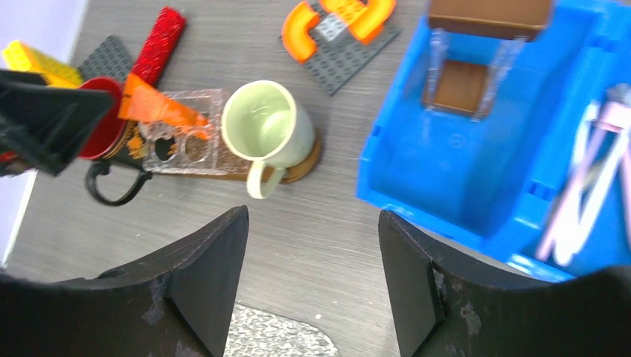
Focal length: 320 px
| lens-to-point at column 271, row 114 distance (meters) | 0.424 |
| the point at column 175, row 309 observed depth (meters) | 0.077 |
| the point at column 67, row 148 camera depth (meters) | 0.254 |
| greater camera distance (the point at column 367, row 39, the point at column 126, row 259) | point at column 126, row 259 |
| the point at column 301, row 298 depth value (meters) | 0.420 |
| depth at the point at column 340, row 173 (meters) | 0.430 |
